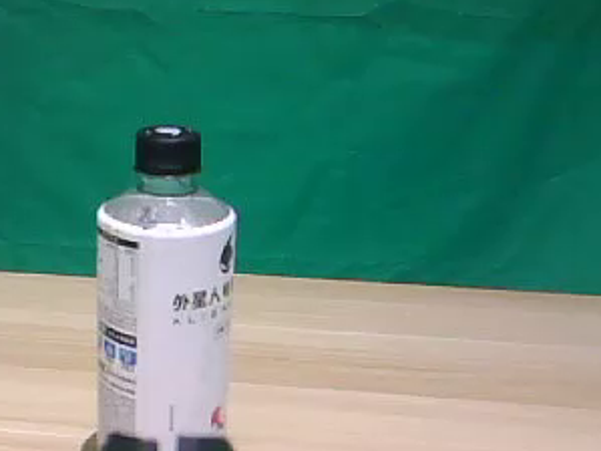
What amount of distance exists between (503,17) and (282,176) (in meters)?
0.254

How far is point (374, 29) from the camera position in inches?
38.73

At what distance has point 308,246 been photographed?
1052mm

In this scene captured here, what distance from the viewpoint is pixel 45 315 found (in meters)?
0.701

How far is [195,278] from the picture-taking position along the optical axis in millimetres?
444

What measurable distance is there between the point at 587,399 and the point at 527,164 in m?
0.418

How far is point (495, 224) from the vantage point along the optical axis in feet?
3.412

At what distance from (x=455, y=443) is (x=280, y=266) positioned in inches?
19.81

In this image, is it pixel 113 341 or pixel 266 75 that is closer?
pixel 113 341

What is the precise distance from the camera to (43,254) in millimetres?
1065

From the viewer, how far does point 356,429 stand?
58.1 cm

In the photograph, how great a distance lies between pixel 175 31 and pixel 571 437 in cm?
57.7

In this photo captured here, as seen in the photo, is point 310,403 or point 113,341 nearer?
point 113,341

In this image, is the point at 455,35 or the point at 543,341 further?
the point at 455,35

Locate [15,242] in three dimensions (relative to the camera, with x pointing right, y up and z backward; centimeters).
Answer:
(-31.2, -1.8, -105.9)

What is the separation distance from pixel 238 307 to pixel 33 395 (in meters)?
0.197

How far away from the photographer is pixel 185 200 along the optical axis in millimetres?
446

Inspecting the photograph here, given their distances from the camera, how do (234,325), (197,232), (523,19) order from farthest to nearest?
(523,19) → (234,325) → (197,232)

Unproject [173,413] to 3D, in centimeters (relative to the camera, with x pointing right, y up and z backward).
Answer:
(-5.9, -8.9, -46.2)

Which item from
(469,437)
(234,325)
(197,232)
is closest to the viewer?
(197,232)

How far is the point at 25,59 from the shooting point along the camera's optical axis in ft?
3.269

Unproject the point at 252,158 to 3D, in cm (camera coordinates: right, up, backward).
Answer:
(-5.0, 6.9, -102.2)

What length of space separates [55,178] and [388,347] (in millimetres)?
486
